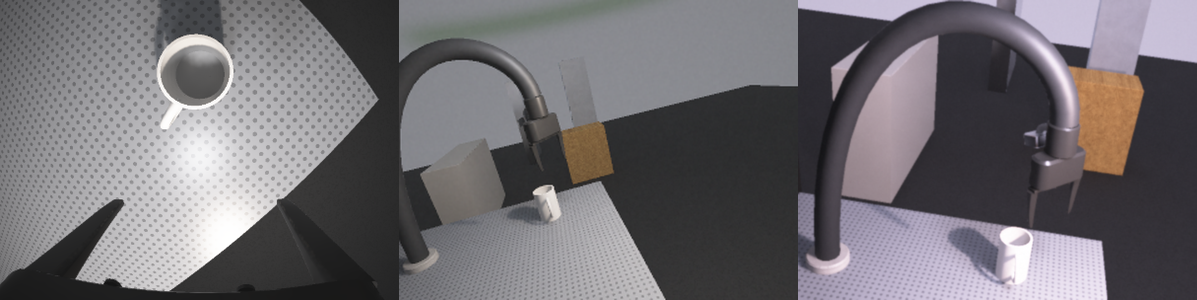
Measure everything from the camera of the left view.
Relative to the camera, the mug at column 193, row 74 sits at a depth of 0.304m.
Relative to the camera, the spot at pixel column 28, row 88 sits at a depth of 0.320m.
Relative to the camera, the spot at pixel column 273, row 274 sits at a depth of 1.186m.
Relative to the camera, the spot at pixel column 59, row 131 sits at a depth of 0.337m.
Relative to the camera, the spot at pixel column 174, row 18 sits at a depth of 0.288m.
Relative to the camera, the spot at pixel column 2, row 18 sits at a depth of 0.288m.
